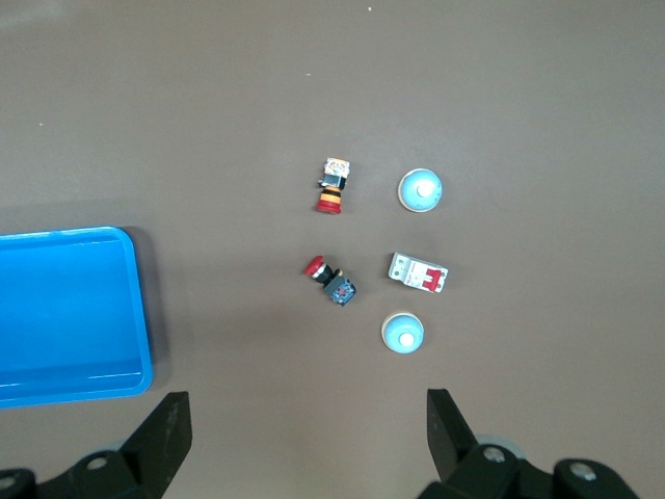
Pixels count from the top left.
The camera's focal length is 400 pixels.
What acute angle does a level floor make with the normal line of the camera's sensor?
About 83 deg.
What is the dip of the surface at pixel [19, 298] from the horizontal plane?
About 1 deg.
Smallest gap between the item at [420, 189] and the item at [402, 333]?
About 15.7 cm.
